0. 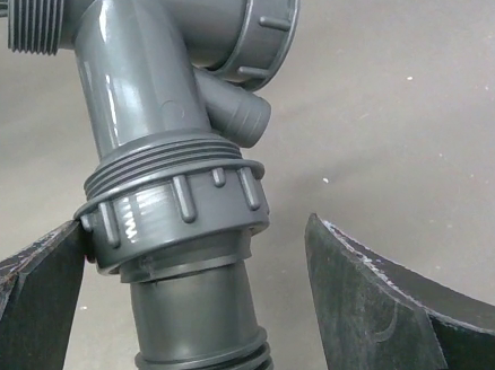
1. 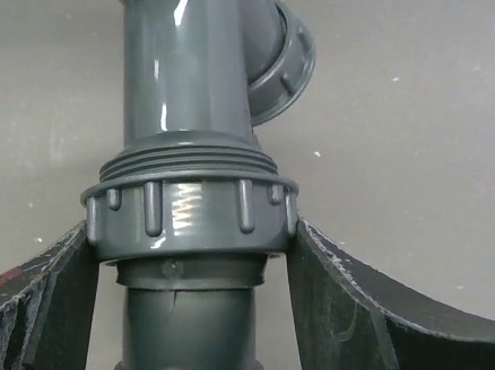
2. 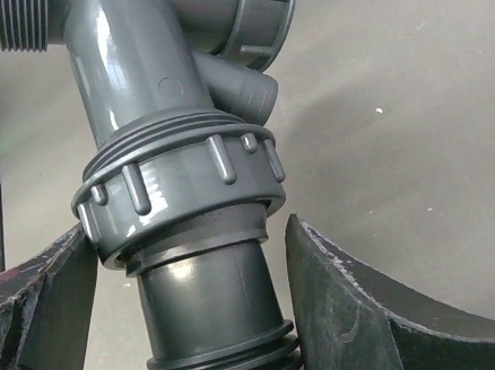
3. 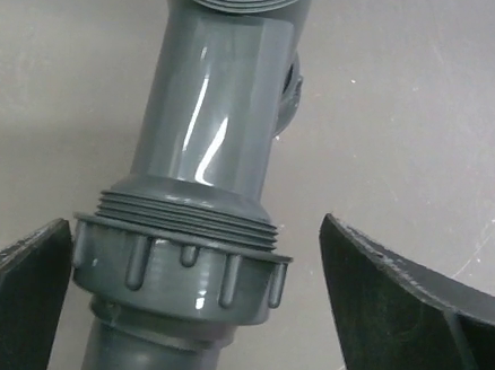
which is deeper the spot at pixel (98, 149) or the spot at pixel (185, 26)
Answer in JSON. {"value": "spot at pixel (98, 149)"}
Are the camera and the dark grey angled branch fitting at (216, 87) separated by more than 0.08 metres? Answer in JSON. {"value": true}
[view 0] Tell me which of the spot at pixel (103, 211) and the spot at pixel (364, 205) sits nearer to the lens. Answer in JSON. {"value": "spot at pixel (103, 211)"}
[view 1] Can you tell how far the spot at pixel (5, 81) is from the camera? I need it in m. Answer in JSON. {"value_m": 0.265}
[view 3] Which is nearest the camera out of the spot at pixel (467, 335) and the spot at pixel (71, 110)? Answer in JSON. {"value": "spot at pixel (467, 335)"}
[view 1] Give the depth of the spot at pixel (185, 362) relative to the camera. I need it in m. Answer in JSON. {"value_m": 0.116}
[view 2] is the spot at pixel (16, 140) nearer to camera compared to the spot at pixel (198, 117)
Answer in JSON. {"value": false}
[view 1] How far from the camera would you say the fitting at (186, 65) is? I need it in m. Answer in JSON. {"value_m": 0.133}
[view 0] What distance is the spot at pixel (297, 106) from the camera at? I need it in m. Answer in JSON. {"value_m": 0.342}
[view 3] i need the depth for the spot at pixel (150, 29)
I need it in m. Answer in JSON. {"value_m": 0.276}
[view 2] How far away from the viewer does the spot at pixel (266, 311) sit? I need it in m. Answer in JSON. {"value_m": 0.119}
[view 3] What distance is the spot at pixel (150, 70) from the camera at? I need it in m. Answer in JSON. {"value_m": 0.270}
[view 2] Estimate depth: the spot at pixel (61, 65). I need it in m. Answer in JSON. {"value_m": 0.378}
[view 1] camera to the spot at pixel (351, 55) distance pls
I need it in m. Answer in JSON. {"value_m": 0.359}
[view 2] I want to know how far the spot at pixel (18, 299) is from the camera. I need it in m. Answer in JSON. {"value_m": 0.079}
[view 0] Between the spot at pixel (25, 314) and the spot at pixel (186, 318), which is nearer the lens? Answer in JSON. {"value": "spot at pixel (25, 314)"}
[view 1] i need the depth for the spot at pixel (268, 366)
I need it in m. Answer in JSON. {"value_m": 0.242}
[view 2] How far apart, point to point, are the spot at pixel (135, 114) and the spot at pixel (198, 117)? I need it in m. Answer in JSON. {"value_m": 0.020}
